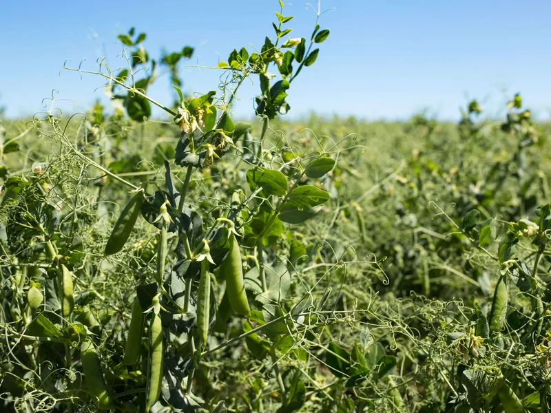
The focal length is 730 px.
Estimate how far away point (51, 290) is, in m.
0.59
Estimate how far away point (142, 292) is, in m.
0.52
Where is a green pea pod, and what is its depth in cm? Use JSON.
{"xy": [204, 303], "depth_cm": 50.9}
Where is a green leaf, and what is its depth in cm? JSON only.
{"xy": [308, 197], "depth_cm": 57.3}
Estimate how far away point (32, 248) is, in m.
0.60
